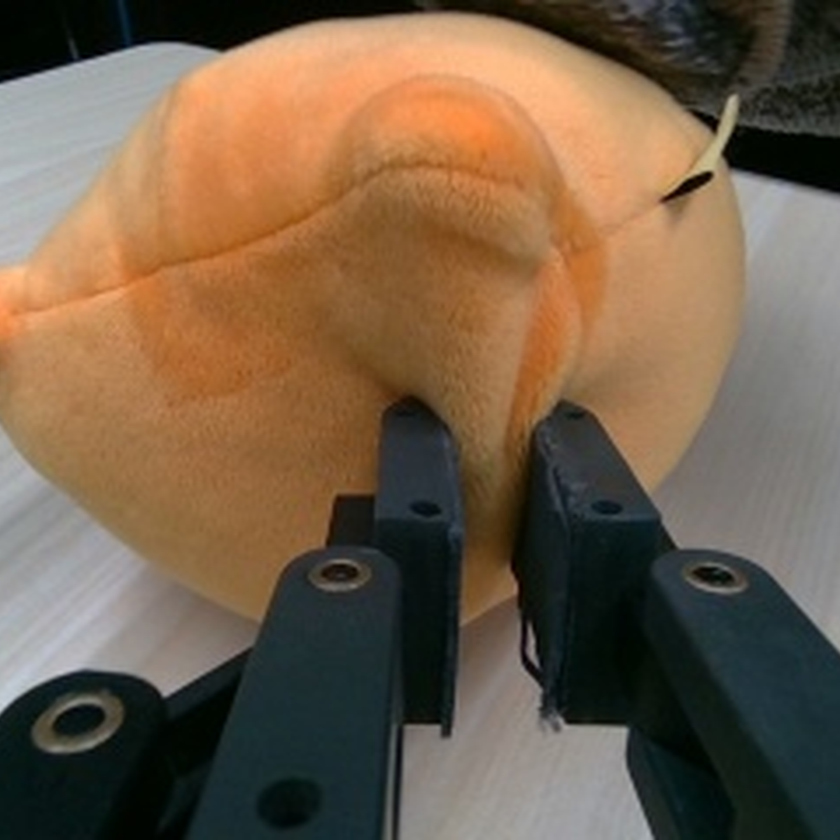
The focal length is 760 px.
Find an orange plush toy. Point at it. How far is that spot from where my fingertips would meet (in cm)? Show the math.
Where the fingertips would meet: pixel (481, 470), depth: about 11.4 cm
Orange plush toy: pixel (341, 299), depth: about 9.5 cm
Forward = object depth - fingertip depth = 9.5 - 11.4 = -1.9 cm
Right of the fingertips: about -1.9 cm
Down from the fingertips: about -2.2 cm
Straight-line distance = sqrt(forward^2 + right^2 + down^2) = sqrt((-1.9)^2 + (-1.9)^2 + (-2.2)^2) = 3.5 cm
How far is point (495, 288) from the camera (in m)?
0.090
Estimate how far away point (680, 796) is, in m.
0.068
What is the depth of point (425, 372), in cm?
9.5
